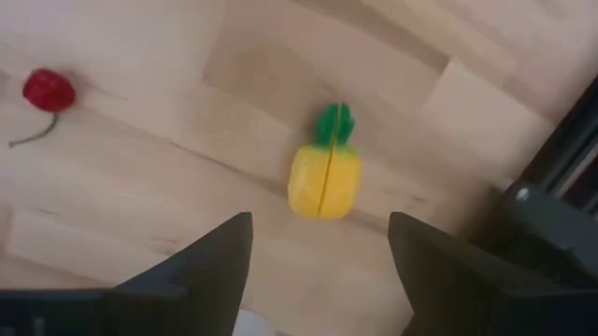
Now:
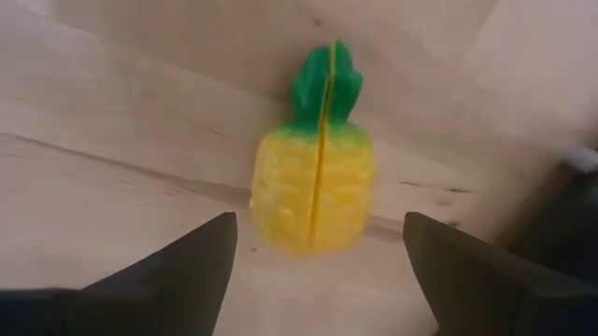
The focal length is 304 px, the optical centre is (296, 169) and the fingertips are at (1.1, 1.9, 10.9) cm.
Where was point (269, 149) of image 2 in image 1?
[302, 154]
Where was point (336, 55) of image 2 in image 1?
[341, 109]
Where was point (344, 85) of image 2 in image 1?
[345, 124]
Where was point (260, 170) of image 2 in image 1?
[295, 167]
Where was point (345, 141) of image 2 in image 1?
[344, 152]
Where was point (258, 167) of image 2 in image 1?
[294, 166]
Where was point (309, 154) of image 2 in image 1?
[323, 159]
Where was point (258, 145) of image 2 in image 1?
[295, 153]
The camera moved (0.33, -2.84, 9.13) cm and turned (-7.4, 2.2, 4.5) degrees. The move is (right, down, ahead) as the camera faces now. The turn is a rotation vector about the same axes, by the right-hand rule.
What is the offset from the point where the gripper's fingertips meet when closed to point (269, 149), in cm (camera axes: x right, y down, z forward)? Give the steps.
In image 1: (302, 154)
Lens distortion: small
Without the rotation = (302, 154) rotated by (7.4, -2.2, -4.5) degrees = (288, 114)
Parallax in y = 114 − 149 = -35 px
Pixels from centre = 114 − 169 = -55 px
Depth = (focal length × move down − pixels from centre × move ahead) ÷ parallax = (304 × (-2.84) − (-55) × 9.13) ÷ (-35) = (-863.36 − (-502.15)) ÷ (-35) = -361.21 ÷ (-35) = 10.3 cm
Right of the camera = (x − centre x) × depth ÷ focal length = (269 − 296) × 10.3 ÷ 304 = -0.9 cm
Down from the camera = (y − centre y) × depth ÷ focal length = (149 − 169) × 10.3 ÷ 304 = -0.7 cm
From the fingertips = (right, down, depth) − fingertips = (-0.9, -0.7, 10.3) − (1.1, 1.9, 10.9) = (-2.0, -2.6, -0.6) cm
Would the fingertips close on that exact spot? no
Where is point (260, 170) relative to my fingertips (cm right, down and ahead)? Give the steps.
In image 1: (295, 167)
Lens distortion: small
Without the rotation = (295, 167) rotated by (7.4, -2.2, -4.5) degrees = (282, 128)
Parallax in y = 128 − 170 = -42 px
Pixels from centre = 128 − 169 = -41 px
Depth = (focal length × move down − pixels from centre × move ahead) ÷ parallax = (304 × (-2.84) − (-41) × 9.13) ÷ (-42) = (-863.36 − (-374.33)) ÷ (-42) = -489.03 ÷ (-42) = 11.6 cm
Right of the camera = (x − centre x) × depth ÷ focal length = (260 − 296) × 11.6 ÷ 304 = -1.4 cm
Down from the camera = (y − centre y) × depth ÷ focal length = (170 − 169) × 11.6 ÷ 304 = 0.0 cm
From the fingertips = (right, down, depth) − fingertips = (-1.4, 0.0, 11.6) − (1.1, 1.9, 10.9) = (-2.5, -1.9, 0.7) cm
Would the fingertips close on that exact spot? maybe
